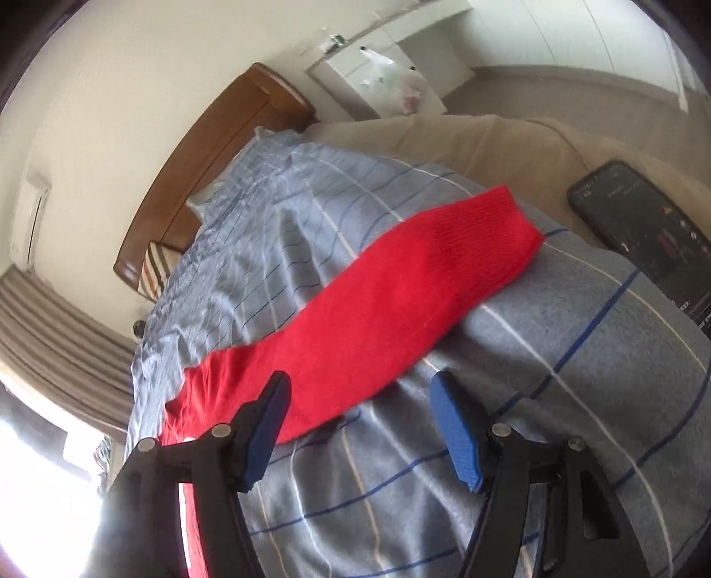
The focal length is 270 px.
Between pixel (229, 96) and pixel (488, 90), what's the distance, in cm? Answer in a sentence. A string stretched from pixel (229, 96) to pixel (488, 90) would measure 172.0 centimeters.
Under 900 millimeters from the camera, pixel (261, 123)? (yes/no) No.
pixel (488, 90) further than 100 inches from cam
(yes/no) No.
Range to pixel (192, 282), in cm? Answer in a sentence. The distance from the camera to pixel (192, 282) is 103.0 centimeters.
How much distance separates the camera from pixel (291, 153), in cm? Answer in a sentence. Pixel (291, 153) has a depth from the camera of 83.1 centimeters.
